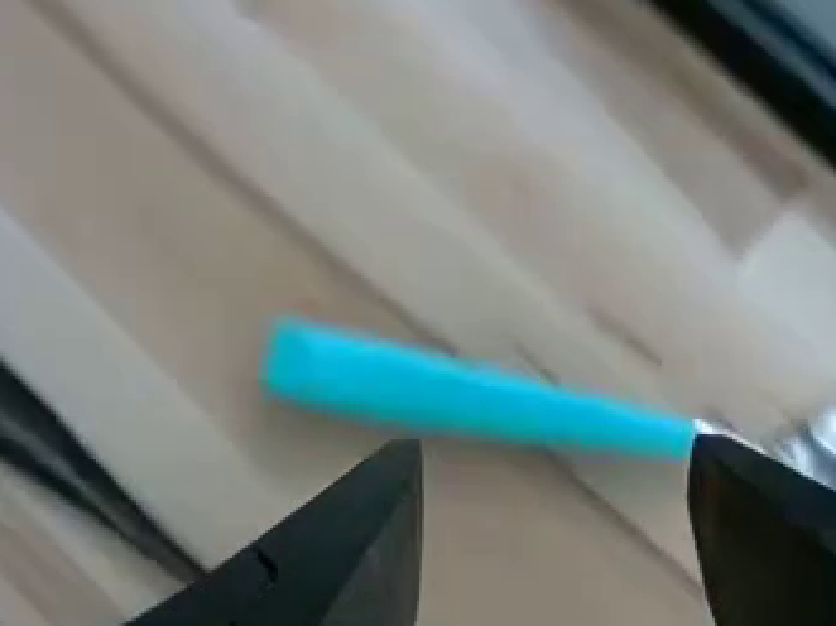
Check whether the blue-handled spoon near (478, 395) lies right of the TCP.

Nope

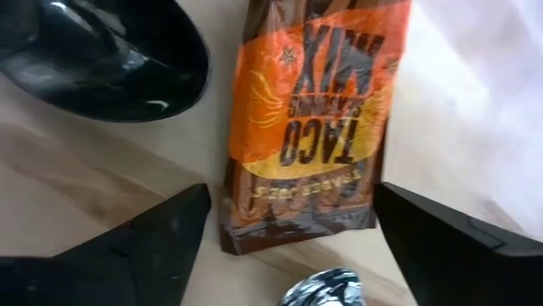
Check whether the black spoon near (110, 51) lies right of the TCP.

Nope

